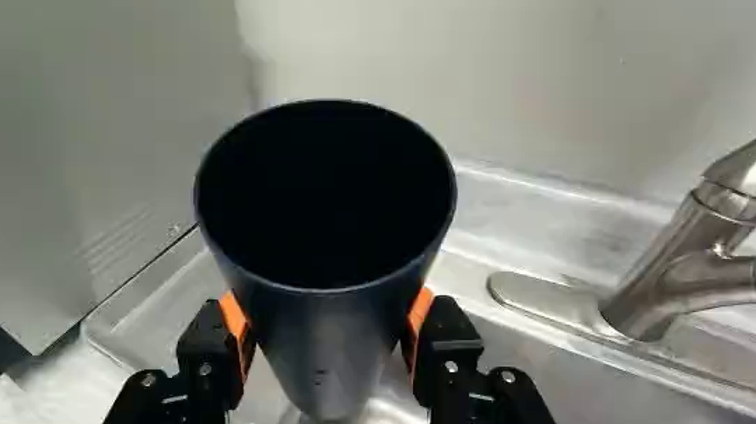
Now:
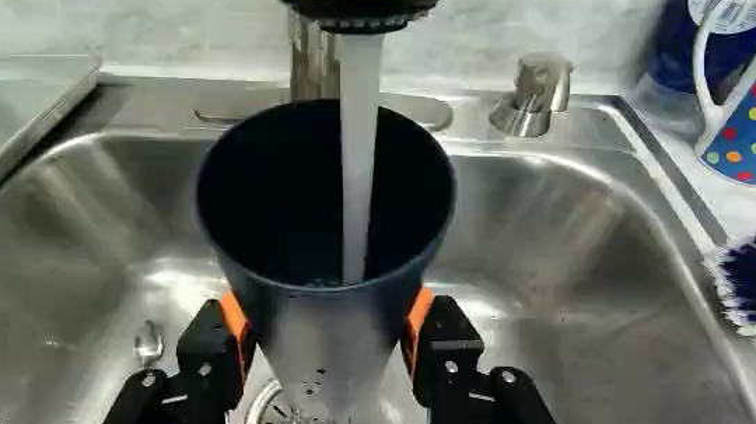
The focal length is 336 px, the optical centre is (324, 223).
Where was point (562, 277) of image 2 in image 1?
out of view
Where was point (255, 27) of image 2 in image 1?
[554, 224]
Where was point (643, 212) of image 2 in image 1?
out of view
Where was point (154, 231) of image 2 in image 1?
[393, 365]
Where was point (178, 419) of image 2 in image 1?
on the gripper
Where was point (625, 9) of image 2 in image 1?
out of view
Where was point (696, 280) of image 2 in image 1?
out of view
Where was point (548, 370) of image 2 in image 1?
out of view
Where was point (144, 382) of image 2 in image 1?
on the gripper
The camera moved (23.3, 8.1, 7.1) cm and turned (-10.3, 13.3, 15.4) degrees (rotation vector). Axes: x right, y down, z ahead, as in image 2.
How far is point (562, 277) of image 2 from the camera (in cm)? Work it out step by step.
Same point in image 1: out of view, so can't triangulate
Depth ≈ 32.6 cm
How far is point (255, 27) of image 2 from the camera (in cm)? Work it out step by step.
Same point in image 1: (554, 224)
Lens distortion: small
With the camera's turn undone = (554, 224) rotated by (10.3, -13.3, -15.4) degrees = (444, 120)
Parallax in x = 444 − 255 = 189 px
Pixels from centre = 444 − 324 = 120 px
Depth = (focal length × move right − pixels from centre × move ahead) ÷ parallax = (336 × 23.3 − 120 × 7.1) ÷ 189 = (7828.8 − 852) ÷ 189 = 6976.8 ÷ 189 = 36.9 cm
